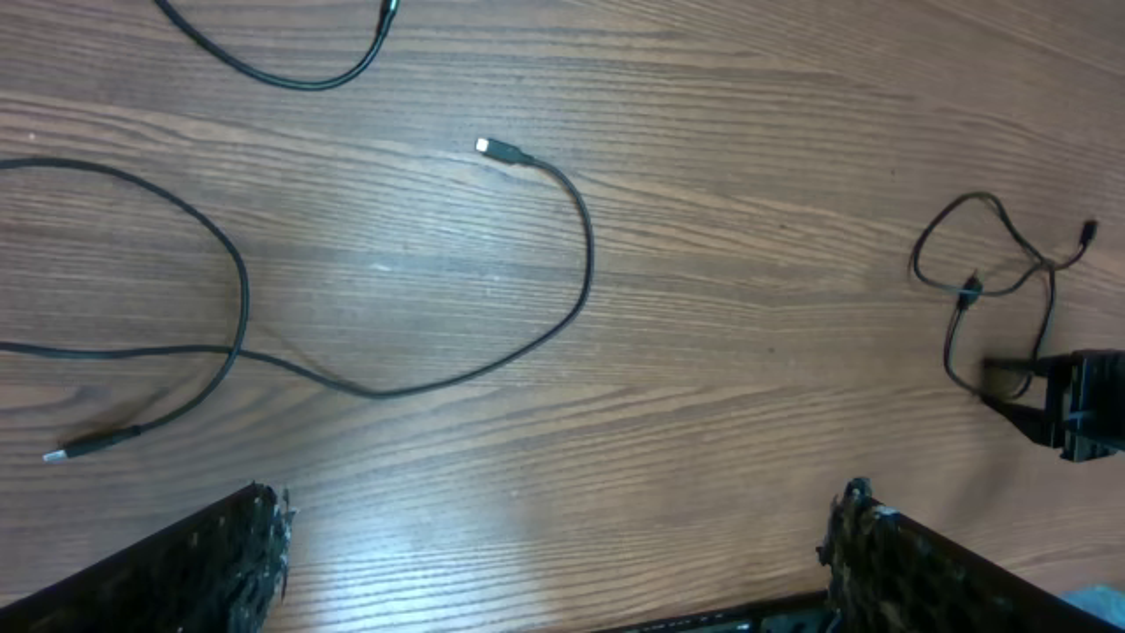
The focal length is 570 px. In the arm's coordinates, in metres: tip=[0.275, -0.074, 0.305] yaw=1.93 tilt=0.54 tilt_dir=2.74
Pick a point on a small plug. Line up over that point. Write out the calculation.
Small plug: pixel (494, 148)
Where the gripper would land: (385, 332)
Gap right in the image ≈ 0.075 m
Gap up in the image ≈ 0.129 m
Image right, in the arm's axes = (cos(yaw), sin(yaw)) = (cos(1.93), sin(1.93)) = (-0.352, 0.936)
Image up, in the arm's axes = (-sin(yaw), cos(yaw)) = (-0.936, -0.352)
Move = gap right · image right + gap up · image up = 0.075 · (-0.352, 0.936) + 0.129 · (-0.936, -0.352) = (-0.147, 0.025) m
New position = tip + move = (0.275, -0.074) + (-0.147, 0.025) = (0.128, -0.049) m
Distance to move = √((-0.147)² + 0.025²) = 0.149 m
Lined up already (within 0.02 m)? 0.149 ≥ 0.02, so no
